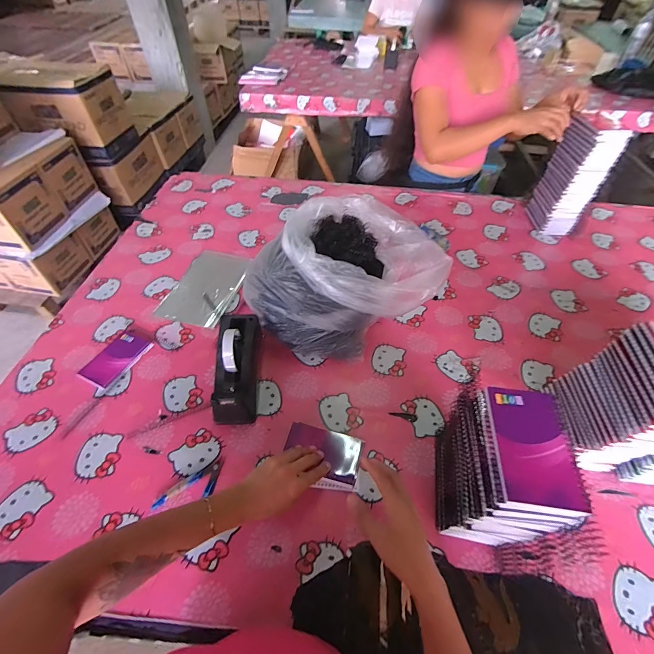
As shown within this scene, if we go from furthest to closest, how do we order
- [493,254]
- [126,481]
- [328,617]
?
[493,254] → [126,481] → [328,617]

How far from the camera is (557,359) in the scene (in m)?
0.748

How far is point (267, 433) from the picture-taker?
643 millimetres

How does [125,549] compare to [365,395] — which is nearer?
[125,549]

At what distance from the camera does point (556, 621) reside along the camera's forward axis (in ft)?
1.571

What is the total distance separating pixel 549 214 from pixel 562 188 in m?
0.073

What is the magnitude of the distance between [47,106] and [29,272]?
0.993 metres

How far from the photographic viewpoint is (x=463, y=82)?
1.018 metres

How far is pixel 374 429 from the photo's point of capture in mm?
647

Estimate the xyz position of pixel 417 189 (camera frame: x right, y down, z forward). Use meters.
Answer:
(0.325, -0.496, 1.222)

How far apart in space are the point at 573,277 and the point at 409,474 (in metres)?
0.745

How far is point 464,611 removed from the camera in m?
0.485

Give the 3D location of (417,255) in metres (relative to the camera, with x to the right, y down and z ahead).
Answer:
(0.192, -0.152, 0.723)

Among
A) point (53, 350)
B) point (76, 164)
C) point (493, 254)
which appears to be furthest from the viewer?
point (76, 164)

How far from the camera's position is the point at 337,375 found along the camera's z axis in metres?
0.723

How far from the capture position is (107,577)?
36.8 cm

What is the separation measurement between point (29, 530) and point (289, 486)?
433 millimetres

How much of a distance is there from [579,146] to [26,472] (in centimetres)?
144.2

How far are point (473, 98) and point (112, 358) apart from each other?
123.0cm

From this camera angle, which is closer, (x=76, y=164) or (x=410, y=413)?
(x=410, y=413)

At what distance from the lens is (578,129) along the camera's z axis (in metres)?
0.885

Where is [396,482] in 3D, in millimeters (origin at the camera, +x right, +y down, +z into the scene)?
(95, 215, 466)

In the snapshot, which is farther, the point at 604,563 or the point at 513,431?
the point at 604,563
